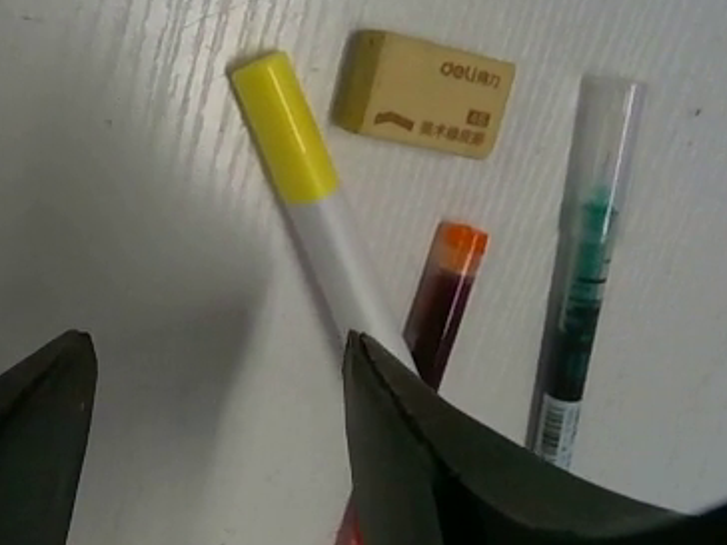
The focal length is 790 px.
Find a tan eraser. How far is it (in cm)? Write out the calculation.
Position in the image: (422, 94)
Edge pixels: (338, 74), (502, 115)
Size in the image = sqrt((502 - 338)^2 + (115 - 74)^2) = 169 px
Actual size: about 3.7 cm
Distance from the camera = focal length * actual size / size in the image = 790 * 3.7 / 169 = 17.3 cm
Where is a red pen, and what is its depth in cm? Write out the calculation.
Position in the image: (444, 294)
Edge pixels: (417, 295), (464, 310)
Size in the image = sqrt((464 - 417)^2 + (310 - 295)^2) = 49 px
Actual size: about 1.2 cm
Distance from the camera = focal length * actual size / size in the image = 790 * 1.2 / 49 = 19.3 cm
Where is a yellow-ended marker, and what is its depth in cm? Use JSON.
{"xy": [308, 194], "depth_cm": 16.7}
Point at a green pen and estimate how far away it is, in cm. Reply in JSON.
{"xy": [582, 274], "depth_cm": 19.7}
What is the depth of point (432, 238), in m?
0.19
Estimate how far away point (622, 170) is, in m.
0.20
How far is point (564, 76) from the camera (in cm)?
18.5
